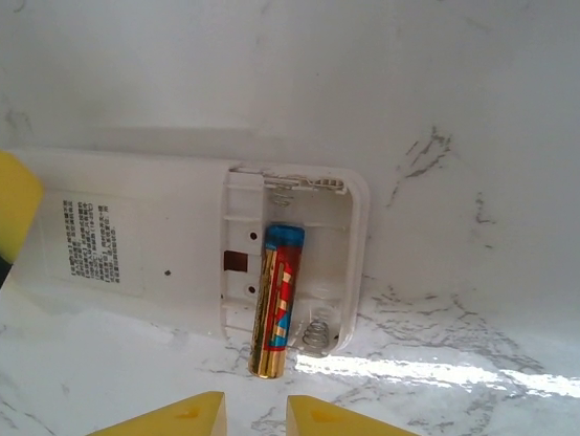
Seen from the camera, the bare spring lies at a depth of five inches.
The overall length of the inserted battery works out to two inches.
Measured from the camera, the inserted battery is five inches away.
